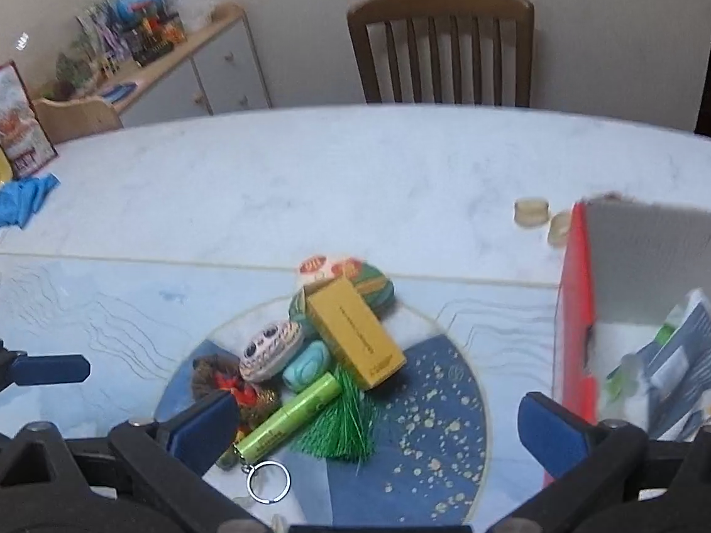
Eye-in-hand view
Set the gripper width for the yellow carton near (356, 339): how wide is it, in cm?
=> Roughly 3.7 centimetres.
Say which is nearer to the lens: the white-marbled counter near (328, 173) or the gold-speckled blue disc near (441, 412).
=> The gold-speckled blue disc is nearer.
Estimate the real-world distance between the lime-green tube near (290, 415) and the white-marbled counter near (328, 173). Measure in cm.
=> 30.1 centimetres or so.
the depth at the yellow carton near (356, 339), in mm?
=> That's 300 millimetres.
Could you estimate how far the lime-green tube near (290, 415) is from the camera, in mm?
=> Its depth is about 298 millimetres.
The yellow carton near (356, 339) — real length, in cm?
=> Looks like 7.8 centimetres.
